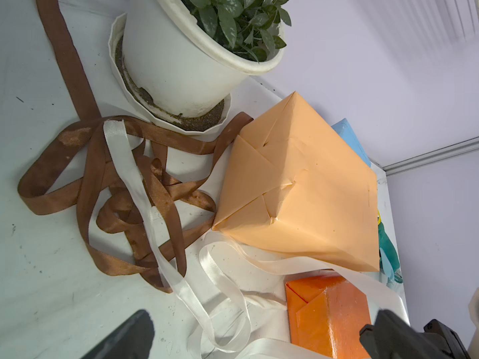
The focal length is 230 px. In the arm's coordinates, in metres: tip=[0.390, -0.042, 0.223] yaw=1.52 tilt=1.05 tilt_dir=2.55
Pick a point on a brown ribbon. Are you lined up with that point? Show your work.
Brown ribbon: at (119, 217)
Going straight down, the gripper lands at: (138, 302)
Gap right in the image ≈ -0.037 m
Gap up in the image ≈ 0.076 m
Image right, in the arm's axes = (cos(yaw), sin(yaw)) = (cos(1.52), sin(1.52)) = (0.051, 0.999)
Image up, in the arm's axes = (-sin(yaw), cos(yaw)) = (-0.999, 0.051)
Move = gap right * image right + gap up * image up = -0.037 * (0.051, 0.999) + 0.076 * (-0.999, 0.051) = (-0.078, -0.033) m
Goal = tip + move = (0.390, -0.042) + (-0.078, -0.033) = (0.312, -0.075) m
Length of the move = sqrt((-0.078)^2 + (-0.033)^2) = 0.085 m
Lined up (within 0.02 m)? 0.085 >= 0.02, so no
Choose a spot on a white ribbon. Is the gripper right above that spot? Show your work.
White ribbon: at (273, 347)
Going straight down, the gripper lands at: (138, 302)
Gap right in the image ≈ 0.193 m
Gap up in the image ≈ -0.064 m
Image right, in the arm's axes = (cos(yaw), sin(yaw)) = (cos(1.52), sin(1.52)) = (0.051, 0.999)
Image up, in the arm's axes = (-sin(yaw), cos(yaw)) = (-0.999, 0.051)
Move = gap right * image right + gap up * image up = 0.193 * (0.051, 0.999) + (-0.064) * (-0.999, 0.051) = (0.074, 0.190) m
Goal = tip + move = (0.390, -0.042) + (0.074, 0.190) = (0.464, 0.148) m
Length of the move = sqrt(0.074^2 + 0.190^2) = 0.204 m
Lined up (within 0.02 m)? 0.204 >= 0.02, so no
